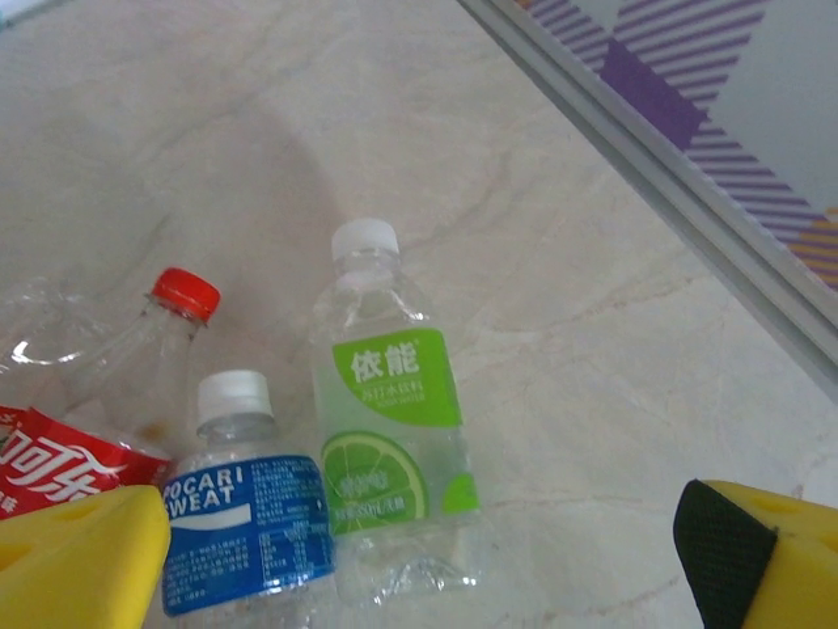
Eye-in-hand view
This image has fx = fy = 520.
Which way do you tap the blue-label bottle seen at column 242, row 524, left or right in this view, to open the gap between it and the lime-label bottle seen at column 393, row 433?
left
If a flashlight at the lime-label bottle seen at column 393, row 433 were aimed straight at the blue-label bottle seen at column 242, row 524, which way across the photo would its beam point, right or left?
left
